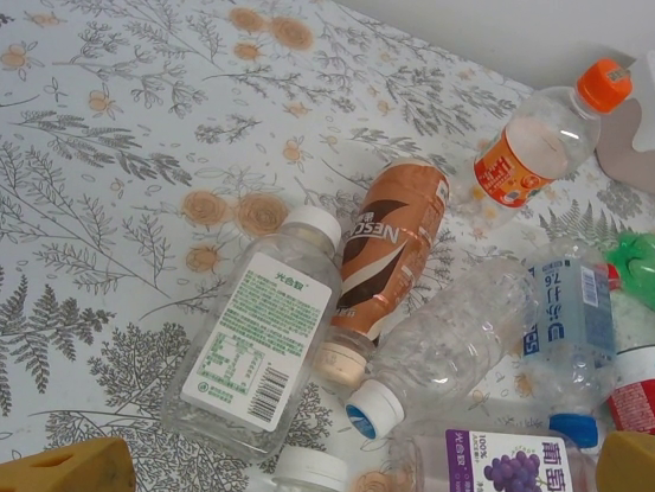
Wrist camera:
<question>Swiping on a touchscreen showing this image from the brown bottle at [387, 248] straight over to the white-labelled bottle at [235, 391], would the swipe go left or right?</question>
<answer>Left</answer>
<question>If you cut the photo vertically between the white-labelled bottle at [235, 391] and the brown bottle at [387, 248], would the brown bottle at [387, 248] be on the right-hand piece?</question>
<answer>Yes</answer>
